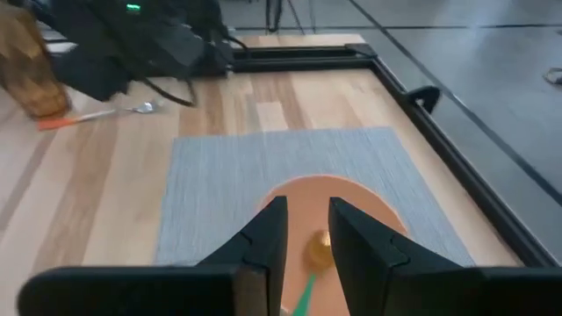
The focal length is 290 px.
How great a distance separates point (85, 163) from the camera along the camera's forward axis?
38.8 centimetres

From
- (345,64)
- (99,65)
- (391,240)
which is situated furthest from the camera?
(345,64)

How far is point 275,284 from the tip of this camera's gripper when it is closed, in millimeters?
43

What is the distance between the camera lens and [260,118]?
1.584ft

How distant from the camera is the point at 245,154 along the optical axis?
422mm

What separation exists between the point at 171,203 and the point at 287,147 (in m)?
0.184

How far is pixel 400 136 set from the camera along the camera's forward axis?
0.470 meters

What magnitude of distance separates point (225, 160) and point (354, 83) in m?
0.328

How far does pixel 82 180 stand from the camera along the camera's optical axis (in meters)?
0.366

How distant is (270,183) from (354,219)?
0.998ft

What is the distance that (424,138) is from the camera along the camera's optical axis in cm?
46.8

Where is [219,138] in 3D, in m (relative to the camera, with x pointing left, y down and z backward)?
(0.094, -0.033, -0.443)

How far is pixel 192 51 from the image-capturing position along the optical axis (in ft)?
1.113

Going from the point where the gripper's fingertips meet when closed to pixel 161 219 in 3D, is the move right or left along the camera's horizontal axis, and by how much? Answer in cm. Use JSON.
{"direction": "left", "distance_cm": 15.0}

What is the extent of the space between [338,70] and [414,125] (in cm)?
21.4

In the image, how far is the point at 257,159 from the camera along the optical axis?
0.414 m

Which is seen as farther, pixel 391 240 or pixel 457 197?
pixel 457 197

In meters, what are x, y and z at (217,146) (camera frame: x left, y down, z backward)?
(0.095, -0.020, -0.429)

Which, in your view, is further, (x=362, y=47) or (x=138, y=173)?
(x=362, y=47)

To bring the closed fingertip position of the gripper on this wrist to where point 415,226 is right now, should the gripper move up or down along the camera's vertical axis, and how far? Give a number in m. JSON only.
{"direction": "down", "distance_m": 0.065}

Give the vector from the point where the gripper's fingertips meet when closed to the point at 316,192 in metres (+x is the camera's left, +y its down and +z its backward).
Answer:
(-0.031, 0.020, -0.221)

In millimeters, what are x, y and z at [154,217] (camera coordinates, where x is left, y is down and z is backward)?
(148, 68, -334)

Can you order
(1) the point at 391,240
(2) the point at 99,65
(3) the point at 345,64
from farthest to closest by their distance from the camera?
(3) the point at 345,64 → (2) the point at 99,65 → (1) the point at 391,240

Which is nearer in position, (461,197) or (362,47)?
(461,197)

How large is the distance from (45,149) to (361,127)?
48.1 cm

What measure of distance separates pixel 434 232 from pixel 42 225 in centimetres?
46.0

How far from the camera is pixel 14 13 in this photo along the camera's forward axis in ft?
1.181
